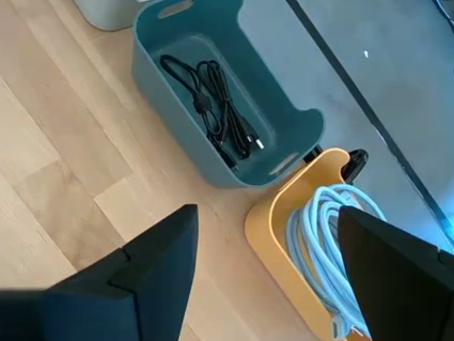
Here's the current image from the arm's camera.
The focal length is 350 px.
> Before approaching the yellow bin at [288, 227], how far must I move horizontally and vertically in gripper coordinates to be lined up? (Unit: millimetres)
right: 39 mm, then down: 129 mm
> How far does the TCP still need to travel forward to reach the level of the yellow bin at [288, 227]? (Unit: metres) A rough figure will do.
about 0.21 m
